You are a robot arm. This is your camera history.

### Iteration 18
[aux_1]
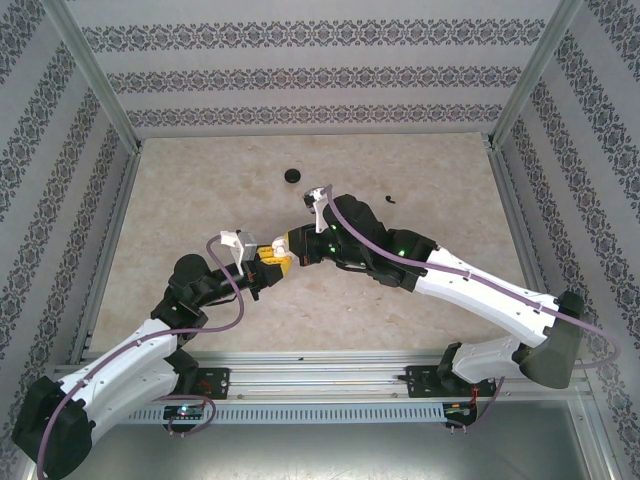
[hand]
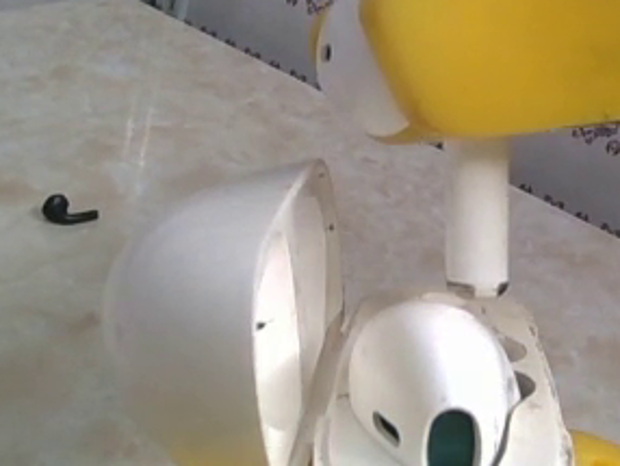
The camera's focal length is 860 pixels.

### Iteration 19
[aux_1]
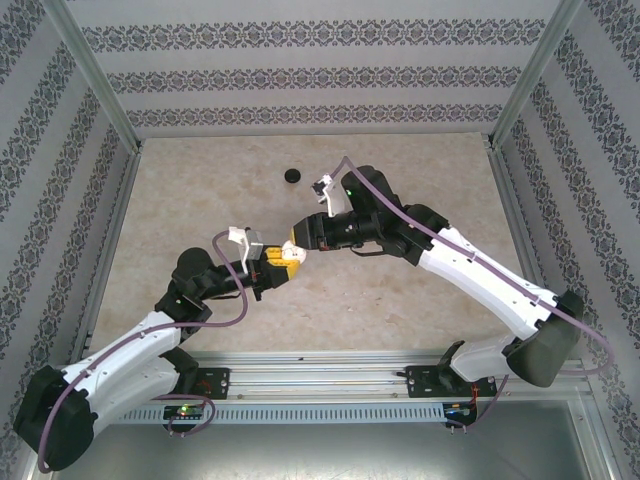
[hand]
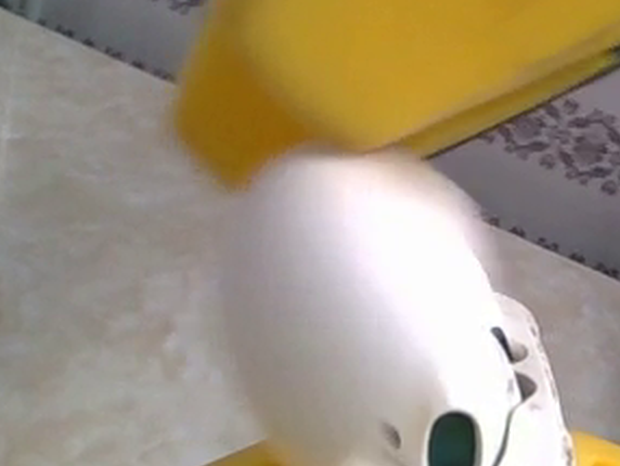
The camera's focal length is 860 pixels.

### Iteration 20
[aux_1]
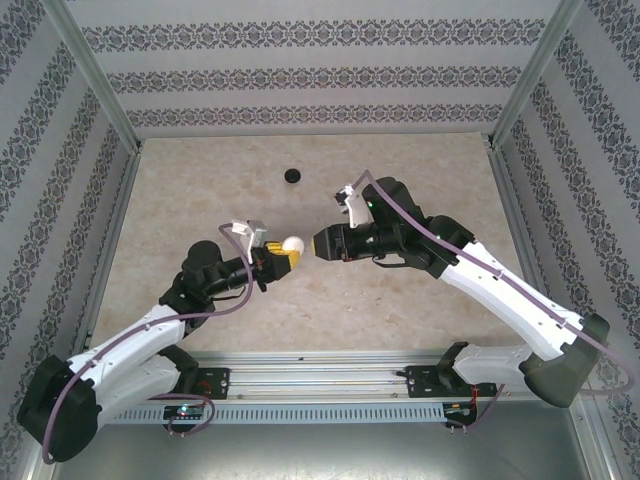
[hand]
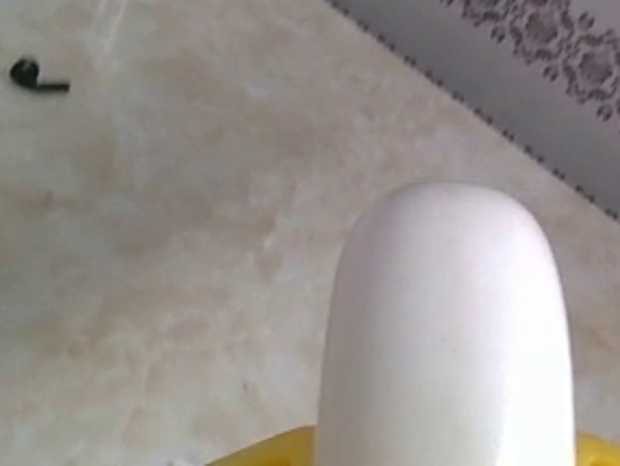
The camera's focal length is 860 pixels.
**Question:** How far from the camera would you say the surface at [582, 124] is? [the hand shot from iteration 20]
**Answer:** 73.6 centimetres

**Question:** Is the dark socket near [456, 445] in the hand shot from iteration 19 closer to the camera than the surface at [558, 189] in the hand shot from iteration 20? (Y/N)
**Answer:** Y

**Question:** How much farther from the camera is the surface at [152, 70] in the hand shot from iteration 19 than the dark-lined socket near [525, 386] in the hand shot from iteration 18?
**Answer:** 81.4 centimetres

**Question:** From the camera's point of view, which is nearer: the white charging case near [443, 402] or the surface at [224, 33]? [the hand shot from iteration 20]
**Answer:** the white charging case near [443, 402]

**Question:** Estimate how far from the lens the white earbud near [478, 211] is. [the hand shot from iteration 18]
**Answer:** 8.3 centimetres

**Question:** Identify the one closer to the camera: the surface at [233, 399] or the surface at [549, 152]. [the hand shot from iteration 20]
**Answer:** the surface at [233, 399]

